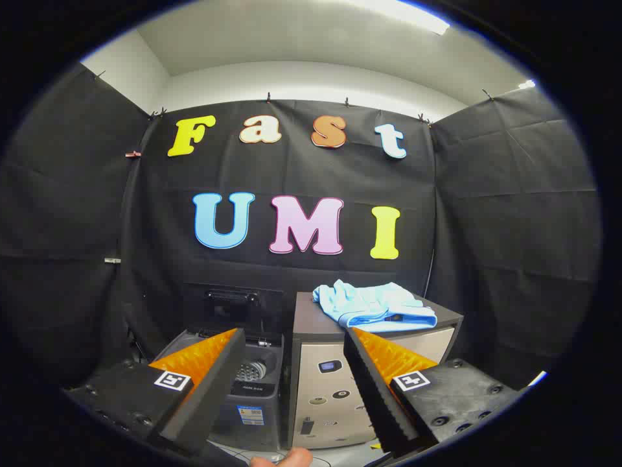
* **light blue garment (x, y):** (373, 306)
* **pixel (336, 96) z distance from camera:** 113.0 centimetres
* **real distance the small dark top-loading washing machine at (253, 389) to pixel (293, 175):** 102.3 centimetres
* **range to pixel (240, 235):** 97.6 centimetres
